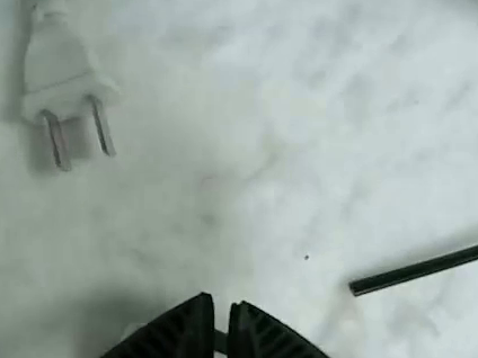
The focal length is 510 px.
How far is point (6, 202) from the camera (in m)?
0.135
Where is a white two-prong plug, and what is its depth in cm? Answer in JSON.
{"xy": [65, 84], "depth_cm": 13.0}
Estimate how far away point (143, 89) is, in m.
0.138
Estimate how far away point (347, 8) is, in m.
0.144
